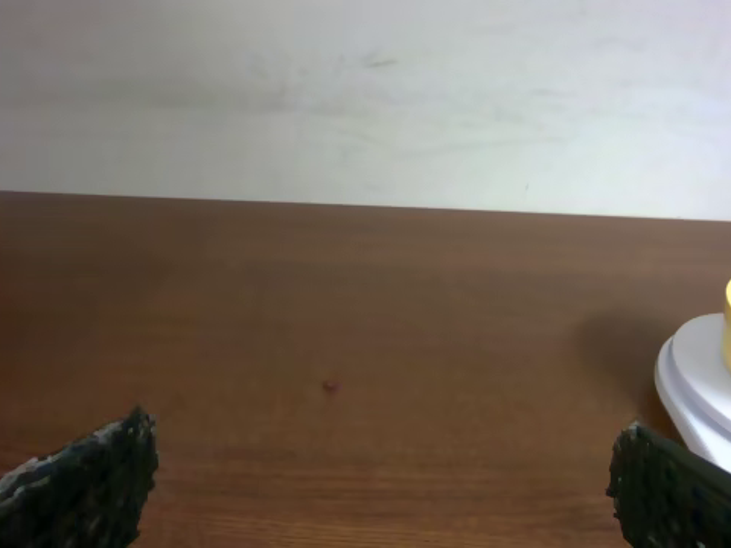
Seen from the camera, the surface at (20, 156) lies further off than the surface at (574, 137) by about 87mm.
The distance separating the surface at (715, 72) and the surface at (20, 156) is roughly 833mm.
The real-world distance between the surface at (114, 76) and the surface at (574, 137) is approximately 539mm.
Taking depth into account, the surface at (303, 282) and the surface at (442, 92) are 271mm apart.
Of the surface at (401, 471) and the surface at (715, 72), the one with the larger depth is the surface at (715, 72).
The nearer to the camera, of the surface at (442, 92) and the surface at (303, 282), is the surface at (303, 282).
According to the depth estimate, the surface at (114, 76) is 586mm from the camera.
